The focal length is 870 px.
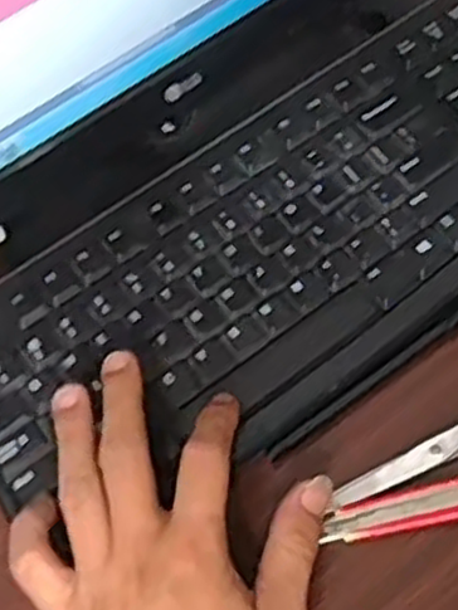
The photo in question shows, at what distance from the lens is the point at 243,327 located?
1.409 feet

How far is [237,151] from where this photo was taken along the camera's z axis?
1.553ft

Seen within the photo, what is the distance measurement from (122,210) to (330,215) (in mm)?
110

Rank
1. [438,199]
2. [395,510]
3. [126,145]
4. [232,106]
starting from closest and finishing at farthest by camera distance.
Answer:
[395,510] → [438,199] → [126,145] → [232,106]

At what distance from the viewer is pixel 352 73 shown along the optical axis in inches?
18.97

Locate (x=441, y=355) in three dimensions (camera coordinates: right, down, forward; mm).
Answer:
(105, 25, 420)

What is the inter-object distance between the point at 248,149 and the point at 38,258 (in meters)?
0.124

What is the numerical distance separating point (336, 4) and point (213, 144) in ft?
0.515

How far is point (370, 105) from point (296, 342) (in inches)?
5.73

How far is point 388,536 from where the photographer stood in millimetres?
380

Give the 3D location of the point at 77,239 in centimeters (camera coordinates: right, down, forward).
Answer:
(-7.7, -3.4, 46.9)

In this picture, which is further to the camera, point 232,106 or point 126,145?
point 232,106

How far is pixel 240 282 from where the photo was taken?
0.439 m

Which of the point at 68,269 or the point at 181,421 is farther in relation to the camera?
the point at 68,269

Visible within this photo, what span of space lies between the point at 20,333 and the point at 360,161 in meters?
0.193

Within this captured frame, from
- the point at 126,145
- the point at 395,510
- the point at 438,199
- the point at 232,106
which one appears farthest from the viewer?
the point at 232,106

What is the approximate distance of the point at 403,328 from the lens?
1.385ft

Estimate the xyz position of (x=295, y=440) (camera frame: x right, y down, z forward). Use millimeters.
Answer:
(32, 64, 411)

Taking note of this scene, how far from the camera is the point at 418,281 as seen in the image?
0.426 meters

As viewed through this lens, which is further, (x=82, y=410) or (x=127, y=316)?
(x=127, y=316)

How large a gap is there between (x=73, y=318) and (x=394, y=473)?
0.575ft

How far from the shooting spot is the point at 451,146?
454mm

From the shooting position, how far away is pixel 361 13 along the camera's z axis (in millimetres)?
562
